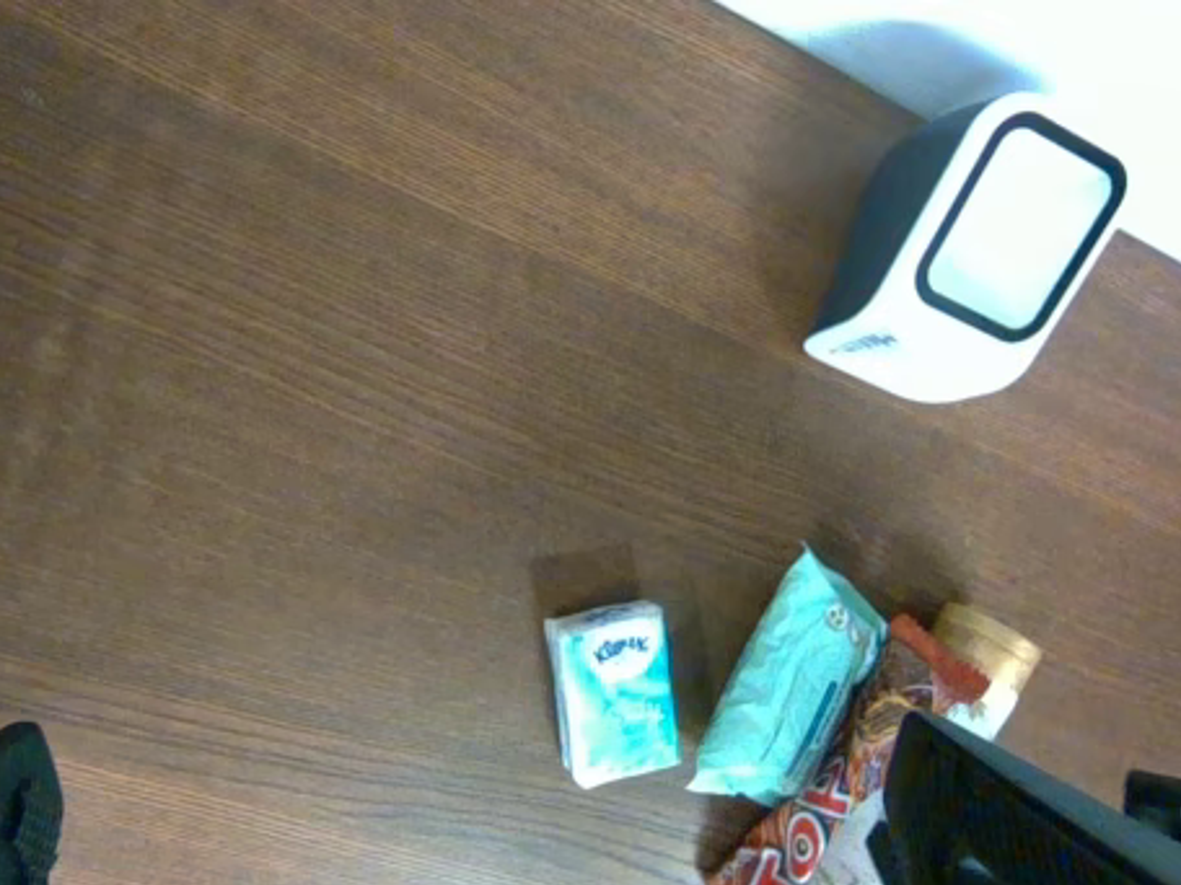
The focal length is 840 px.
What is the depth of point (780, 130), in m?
0.422
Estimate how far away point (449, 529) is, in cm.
39.1
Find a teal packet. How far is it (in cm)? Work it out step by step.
Pixel: (814, 648)
Edge pixels: (736, 793), (848, 586)
Size in pixels = √((848 − 736)² + (793 − 586)²) = 235 px
Real size ≈ 11.5 cm
Distance = focal length × real size / size in pixels = 840 × 11.5 / 235 = 41.1 cm
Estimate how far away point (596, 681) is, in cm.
37.8
